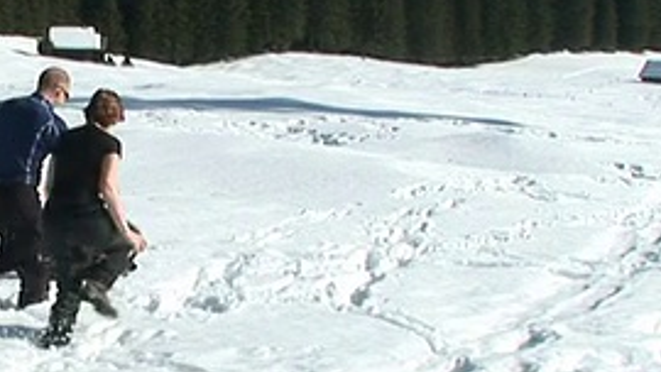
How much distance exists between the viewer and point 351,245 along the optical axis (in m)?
11.3

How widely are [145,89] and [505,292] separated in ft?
103

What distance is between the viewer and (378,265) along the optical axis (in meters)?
10.5

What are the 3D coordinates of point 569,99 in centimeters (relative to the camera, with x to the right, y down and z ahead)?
(1004, -374, 4615)

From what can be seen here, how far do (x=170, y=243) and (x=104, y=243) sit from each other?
391 centimetres

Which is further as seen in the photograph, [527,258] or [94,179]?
[527,258]

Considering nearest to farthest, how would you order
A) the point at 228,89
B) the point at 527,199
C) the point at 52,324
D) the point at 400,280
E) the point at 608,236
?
the point at 52,324, the point at 400,280, the point at 608,236, the point at 527,199, the point at 228,89

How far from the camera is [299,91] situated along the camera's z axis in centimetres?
3750

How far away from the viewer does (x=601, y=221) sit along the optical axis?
45.6 ft

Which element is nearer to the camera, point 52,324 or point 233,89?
point 52,324

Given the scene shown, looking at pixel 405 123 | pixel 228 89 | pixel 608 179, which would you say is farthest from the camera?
pixel 228 89

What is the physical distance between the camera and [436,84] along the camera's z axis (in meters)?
61.2

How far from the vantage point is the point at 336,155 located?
17.5m

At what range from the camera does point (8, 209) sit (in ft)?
24.8

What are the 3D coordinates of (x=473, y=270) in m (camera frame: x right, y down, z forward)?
(1.34, 0.80, 10.30)

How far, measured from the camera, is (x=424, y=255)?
11.0 meters

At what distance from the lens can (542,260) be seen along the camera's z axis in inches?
434

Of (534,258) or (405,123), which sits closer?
(534,258)

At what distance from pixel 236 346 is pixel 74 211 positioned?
1.43 metres

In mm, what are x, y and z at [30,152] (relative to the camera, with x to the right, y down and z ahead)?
(-2194, -237, 7467)

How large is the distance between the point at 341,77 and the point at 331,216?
2293 inches

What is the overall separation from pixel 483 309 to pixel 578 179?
962 cm

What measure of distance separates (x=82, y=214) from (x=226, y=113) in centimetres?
2114
